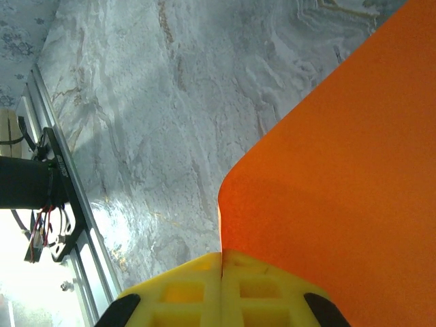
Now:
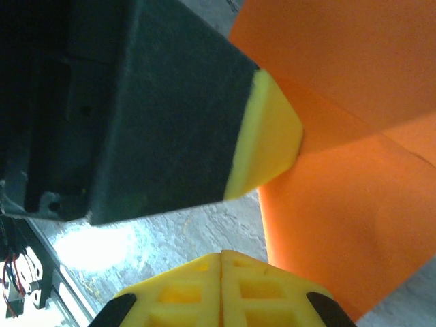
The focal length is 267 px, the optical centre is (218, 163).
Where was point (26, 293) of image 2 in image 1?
[49, 244]
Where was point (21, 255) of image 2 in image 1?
[57, 208]
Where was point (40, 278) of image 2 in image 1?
[69, 233]
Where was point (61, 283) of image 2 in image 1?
[86, 244]
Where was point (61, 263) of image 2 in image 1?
[93, 227]
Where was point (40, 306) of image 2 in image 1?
[58, 259]
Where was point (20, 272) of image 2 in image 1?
[50, 224]
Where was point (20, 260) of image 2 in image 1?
[54, 213]
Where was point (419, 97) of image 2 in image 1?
out of view
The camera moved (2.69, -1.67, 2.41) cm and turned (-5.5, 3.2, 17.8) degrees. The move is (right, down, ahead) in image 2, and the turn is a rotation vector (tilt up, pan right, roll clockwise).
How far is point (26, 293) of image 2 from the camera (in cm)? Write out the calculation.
Match in image 1: (49, 244)
Lens distortion: small
Without the rotation = (49, 244) rotated by (5.5, -3.2, -17.8) degrees = (63, 269)
Shift in x = 63 - 26 = 37 px
Pixels from centre = 63 - 218 = -155 px
Depth = (focal length * move right - pixels from centre * move ahead) / shift = (267 * 2.69 - (-155) * 2.41) / 37 = (718.23 - (-373.55)) / 37 = 1091.78 / 37 = 29.5 cm
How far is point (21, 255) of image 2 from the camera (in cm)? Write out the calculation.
Match in image 1: (57, 208)
Lens distortion: small
Without the rotation = (57, 208) rotated by (5.5, -3.2, -17.8) degrees = (58, 233)
Shift in x = 58 - 21 = 37 px
Pixels from centre = 58 - 218 = -160 px
Depth = (focal length * move right - pixels from centre * move ahead) / shift = (267 * 2.69 - (-160) * 2.41) / 37 = (718.23 - (-385.6)) / 37 = 1103.83 / 37 = 29.8 cm
